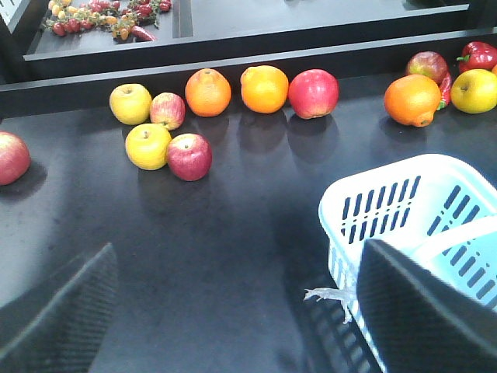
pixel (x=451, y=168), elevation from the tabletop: 5.7 inches
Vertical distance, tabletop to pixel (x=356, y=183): 5.7 inches
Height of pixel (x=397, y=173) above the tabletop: 5.6 inches
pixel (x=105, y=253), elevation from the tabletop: 16.1 inches
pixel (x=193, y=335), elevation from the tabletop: 0.0 inches
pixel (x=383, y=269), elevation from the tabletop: 16.1 inches
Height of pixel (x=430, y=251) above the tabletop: 9.2 inches
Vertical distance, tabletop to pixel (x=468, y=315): 16.8 inches
